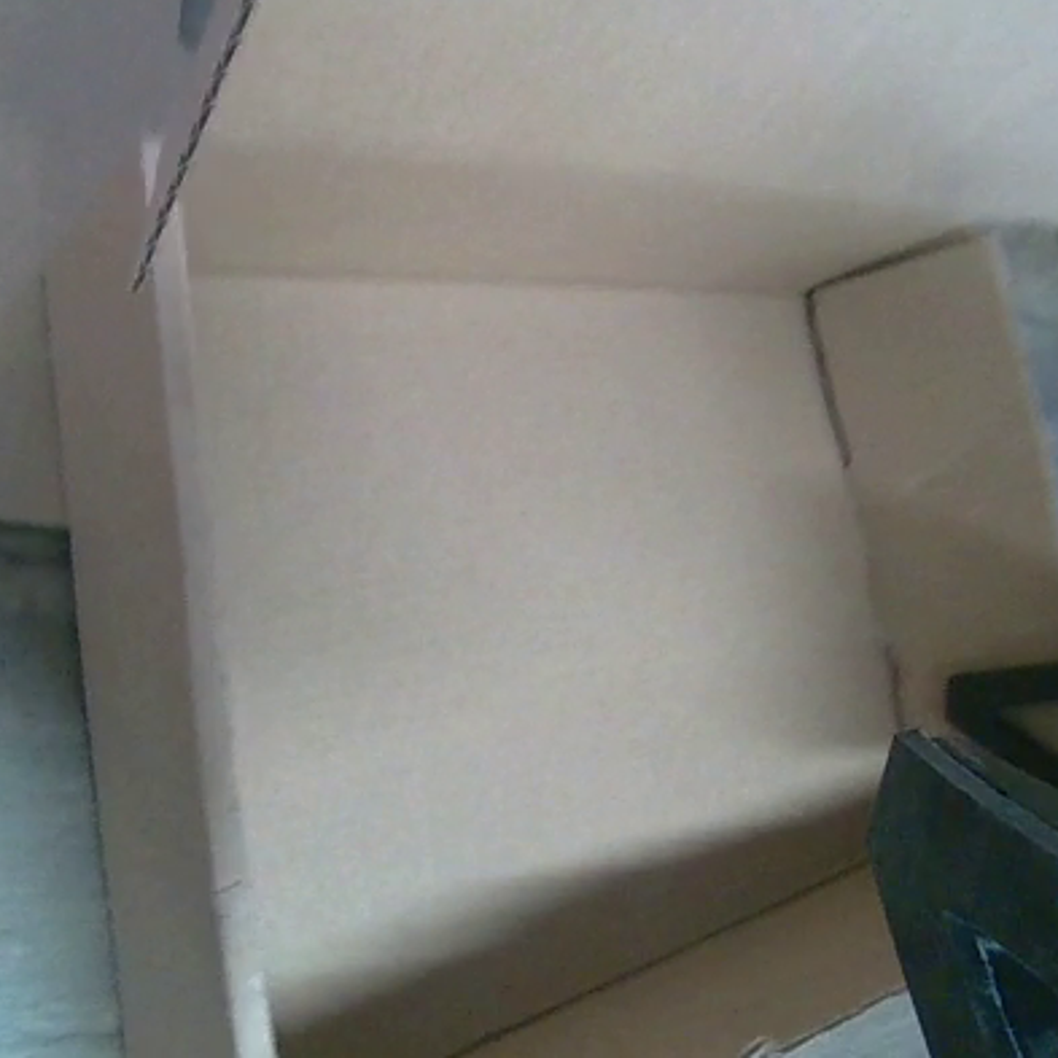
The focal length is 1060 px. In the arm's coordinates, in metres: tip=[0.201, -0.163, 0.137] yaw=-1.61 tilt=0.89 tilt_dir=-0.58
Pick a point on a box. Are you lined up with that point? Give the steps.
Box: pixel (553, 432)
Going straight down, the gripper lands at: (39, 777)
Gap right in the picture ~ 0.129 m
Gap up in the picture ~ 0.086 m
Picture right, in the arm's axes = (cos(yaw), sin(yaw)) = (cos(-1.61), sin(-1.61)) = (-0.039, -0.999)
Picture up, in the arm's axes = (-sin(yaw), cos(yaw)) = (0.999, -0.039)
Move = gap right * picture right + gap up * picture up = 0.129 * (-0.039, -0.999) + 0.086 * (0.999, -0.039) = (0.081, -0.132) m
New position = tip + move = (0.201, -0.163) + (0.081, -0.132) = (0.282, -0.295) m
Length of the move = sqrt(0.081**2 + (-0.132)**2) = 0.155 m
Lined up (within 0.02 m)? 0.155 >= 0.02, so no
